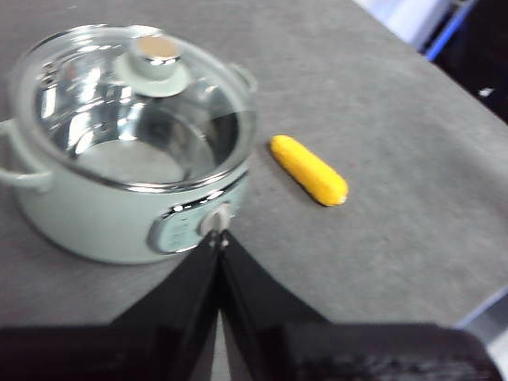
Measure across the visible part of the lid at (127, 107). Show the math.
Real size ≈ 23.5 cm
Endpoints: (12, 105), (254, 111)
Apparent size = sqrt((254 - 12)^2 + (111 - 105)^2) = 242 px
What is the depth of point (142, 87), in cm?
37.6
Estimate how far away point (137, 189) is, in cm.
34.0
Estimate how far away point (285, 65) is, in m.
0.813
